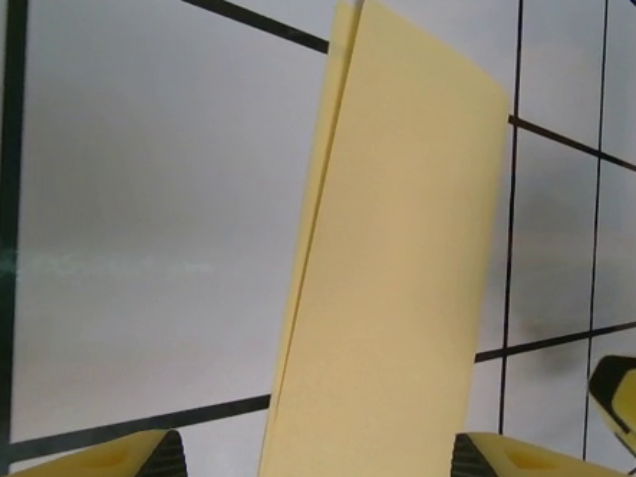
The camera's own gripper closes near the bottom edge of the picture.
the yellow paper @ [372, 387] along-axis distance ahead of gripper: 7.6 cm
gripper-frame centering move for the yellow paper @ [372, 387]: right 1.8 cm; down 4.9 cm
